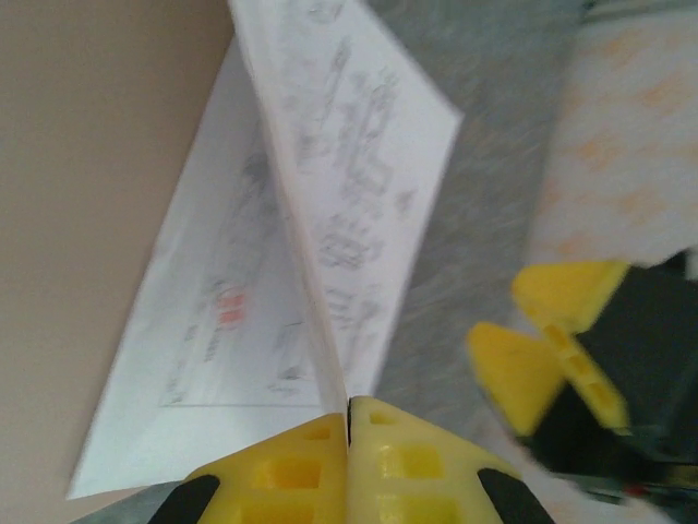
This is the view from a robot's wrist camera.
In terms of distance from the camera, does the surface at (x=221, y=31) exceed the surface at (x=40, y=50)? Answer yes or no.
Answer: Yes.
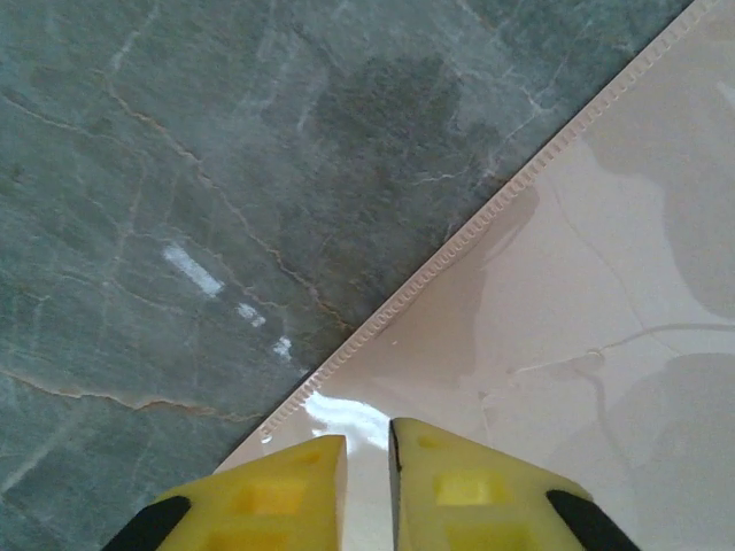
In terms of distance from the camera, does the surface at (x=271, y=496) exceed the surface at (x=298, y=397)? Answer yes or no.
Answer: No.
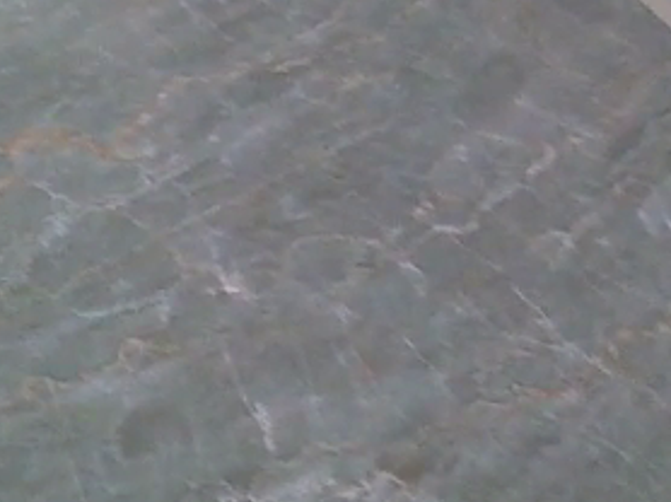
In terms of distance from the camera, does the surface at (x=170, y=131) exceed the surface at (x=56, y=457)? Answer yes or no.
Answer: Yes.
